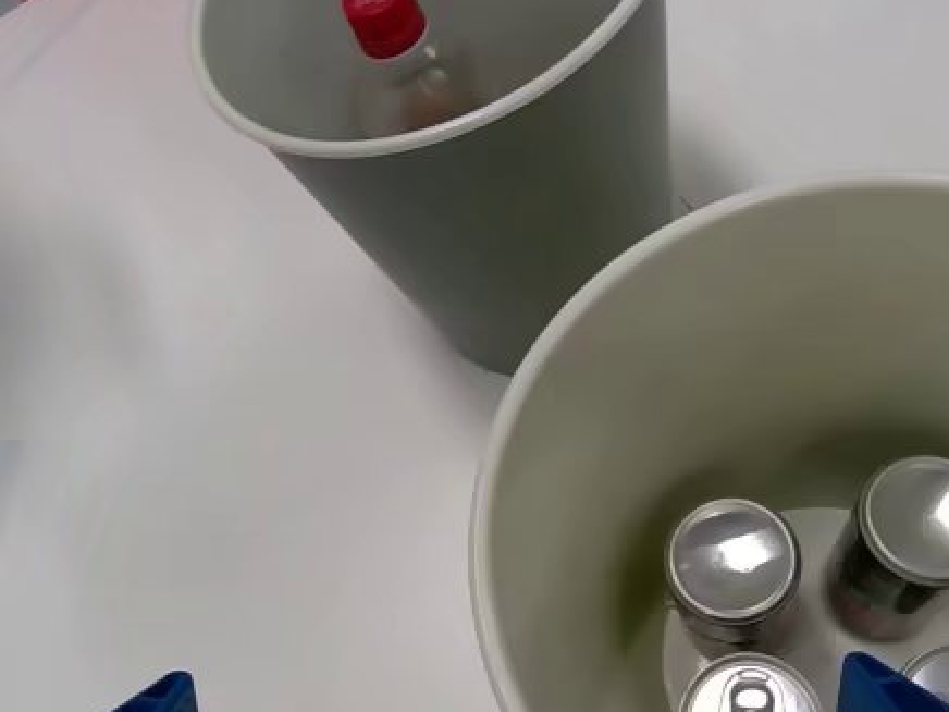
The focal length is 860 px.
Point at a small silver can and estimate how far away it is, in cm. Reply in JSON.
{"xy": [738, 573], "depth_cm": 35.2}
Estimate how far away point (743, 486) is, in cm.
39.7
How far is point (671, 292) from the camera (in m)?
0.279
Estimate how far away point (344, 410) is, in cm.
53.6
